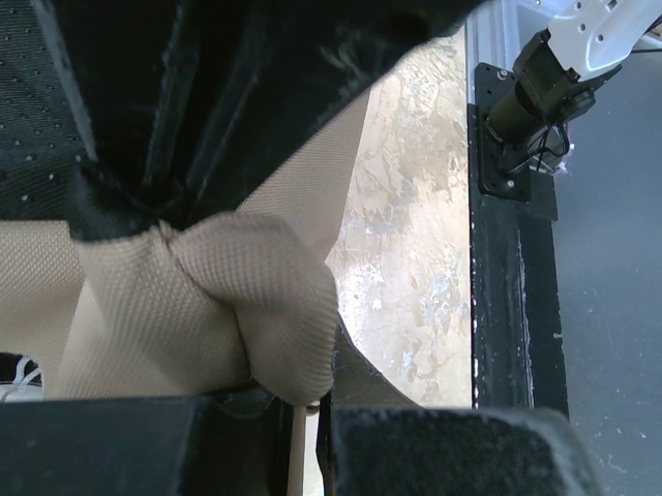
[request] the camera and pixel (638, 341) less than 970 millimeters apart?
[reply] Yes
[request] Roughly how far is pixel (293, 259) from pixel (618, 164) in the actual scene (mm)? Roughly is fine. Just the number.
[reply] 669
[request] how far away is pixel (574, 99) from the camera in this shot
[mm] Roughly is fine. Just the number.
[reply] 394
